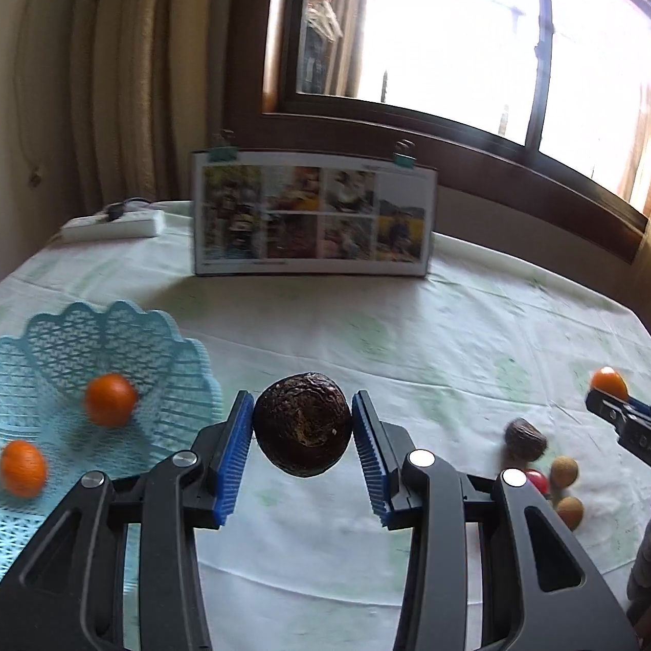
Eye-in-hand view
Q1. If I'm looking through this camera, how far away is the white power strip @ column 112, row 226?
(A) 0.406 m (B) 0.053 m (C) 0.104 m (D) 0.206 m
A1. A

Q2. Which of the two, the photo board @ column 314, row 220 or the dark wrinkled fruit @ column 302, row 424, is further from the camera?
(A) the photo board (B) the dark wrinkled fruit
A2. A

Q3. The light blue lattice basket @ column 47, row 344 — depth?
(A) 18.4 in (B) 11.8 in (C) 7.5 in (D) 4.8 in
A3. C

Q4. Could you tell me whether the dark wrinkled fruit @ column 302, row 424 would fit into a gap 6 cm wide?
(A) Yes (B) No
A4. A

